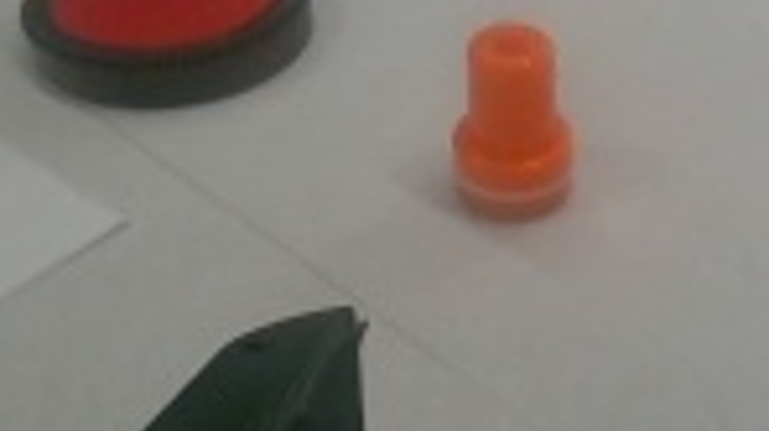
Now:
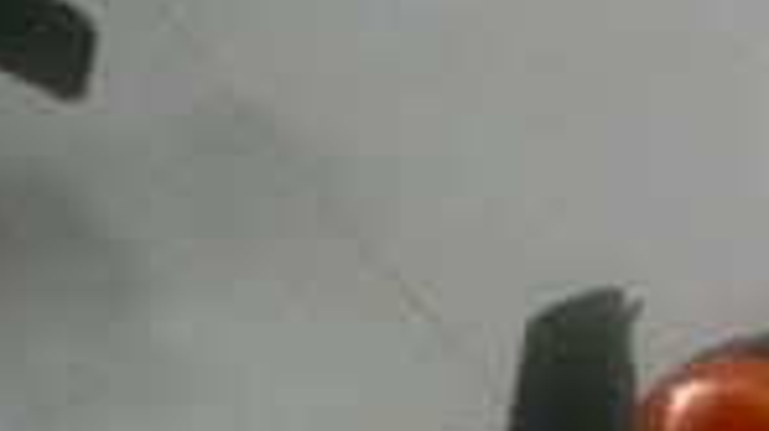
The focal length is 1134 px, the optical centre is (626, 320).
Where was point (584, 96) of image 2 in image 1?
out of view
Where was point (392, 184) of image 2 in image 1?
out of view
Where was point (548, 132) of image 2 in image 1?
out of view
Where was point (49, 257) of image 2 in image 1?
out of view
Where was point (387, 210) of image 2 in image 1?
out of view
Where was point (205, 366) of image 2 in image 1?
out of view
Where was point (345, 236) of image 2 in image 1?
out of view
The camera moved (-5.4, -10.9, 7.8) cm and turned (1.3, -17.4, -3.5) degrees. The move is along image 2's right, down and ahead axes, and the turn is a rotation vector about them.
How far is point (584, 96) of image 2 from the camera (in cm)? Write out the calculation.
Same point in image 1: out of view, so can't triangulate
Depth by eye ≈ 35.6 cm
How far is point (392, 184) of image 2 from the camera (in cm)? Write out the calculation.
Same point in image 1: out of view, so can't triangulate
Depth by eye ≈ 33.6 cm
